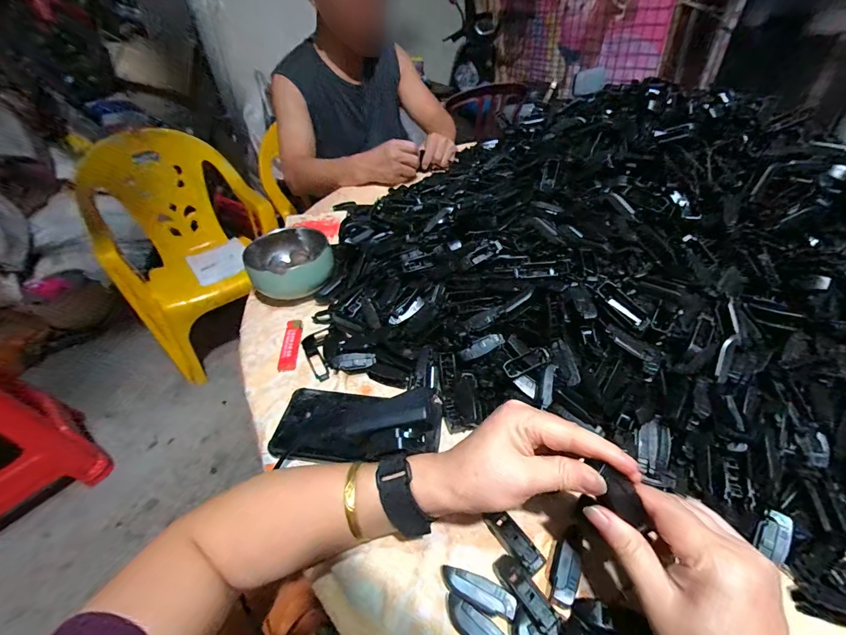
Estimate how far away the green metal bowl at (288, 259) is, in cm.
53.0
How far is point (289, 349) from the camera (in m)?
0.452
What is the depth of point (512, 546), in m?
0.280
